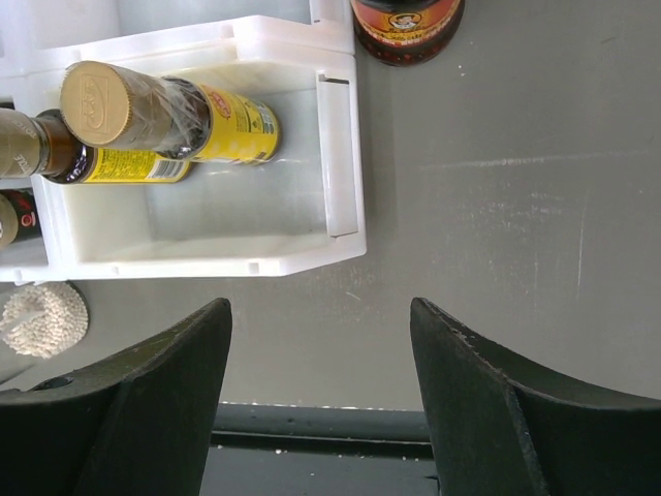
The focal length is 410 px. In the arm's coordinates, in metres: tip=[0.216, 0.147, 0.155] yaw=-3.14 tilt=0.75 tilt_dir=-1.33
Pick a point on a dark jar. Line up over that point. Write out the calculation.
Dark jar: at (405, 33)
Where the gripper would land: (359, 259)
Gap right in the image: about 0.025 m
Gap up in the image: about 0.121 m
Image right, in the arm's axes = (cos(yaw), sin(yaw)) = (cos(-3.14), sin(-3.14)) = (-1.000, -0.002)
Image up, in the arm's axes = (-sin(yaw), cos(yaw)) = (0.002, -1.000)
Move = gap right * image right + gap up * image up = 0.025 * (-1.000, -0.002) + 0.121 * (0.002, -1.000) = (-0.025, -0.121) m
Goal = tip + move = (0.216, 0.147) + (-0.025, -0.121) = (0.191, 0.026) m
Distance to move = sqrt((-0.025)^2 + (-0.121)^2) = 0.124 m
Lined up before moving (within 0.02 m)? 0.124 >= 0.02, so no
